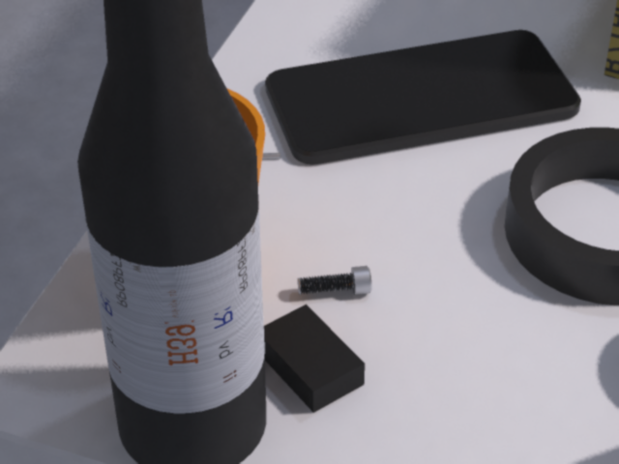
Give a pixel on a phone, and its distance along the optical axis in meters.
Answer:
(419, 96), 0.697 meters

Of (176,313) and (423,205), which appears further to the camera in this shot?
(423,205)

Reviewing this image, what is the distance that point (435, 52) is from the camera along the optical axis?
0.725m

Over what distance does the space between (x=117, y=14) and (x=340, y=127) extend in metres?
0.281

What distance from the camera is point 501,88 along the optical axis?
2.302 feet

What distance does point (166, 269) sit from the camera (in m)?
0.454

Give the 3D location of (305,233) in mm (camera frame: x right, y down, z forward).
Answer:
(-2, 1, 634)

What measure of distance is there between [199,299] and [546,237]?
0.193 metres

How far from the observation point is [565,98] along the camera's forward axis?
695 millimetres

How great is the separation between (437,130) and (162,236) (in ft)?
0.864

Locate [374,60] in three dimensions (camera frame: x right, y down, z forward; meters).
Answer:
(0.034, -0.090, 0.720)

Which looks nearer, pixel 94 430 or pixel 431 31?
pixel 94 430

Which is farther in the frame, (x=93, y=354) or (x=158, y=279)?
(x=93, y=354)

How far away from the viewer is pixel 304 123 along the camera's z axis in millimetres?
681

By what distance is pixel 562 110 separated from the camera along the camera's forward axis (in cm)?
69.0

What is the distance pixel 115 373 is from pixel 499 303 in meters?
0.182

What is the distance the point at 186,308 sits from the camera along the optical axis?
0.468 m

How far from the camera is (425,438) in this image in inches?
21.50
